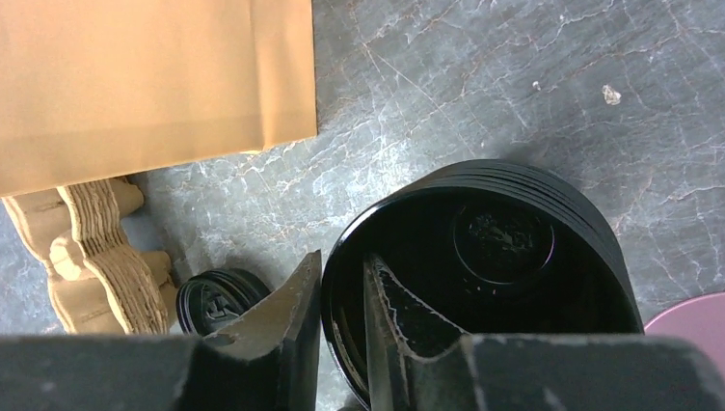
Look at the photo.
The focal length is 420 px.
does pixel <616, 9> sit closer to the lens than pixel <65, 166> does nope
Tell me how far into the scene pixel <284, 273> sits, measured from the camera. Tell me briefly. It's roughly 0.332 m from the lens.
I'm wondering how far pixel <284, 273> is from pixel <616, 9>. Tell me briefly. It comes to 0.267 m.
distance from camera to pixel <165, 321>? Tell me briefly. Looks like 0.347 m.
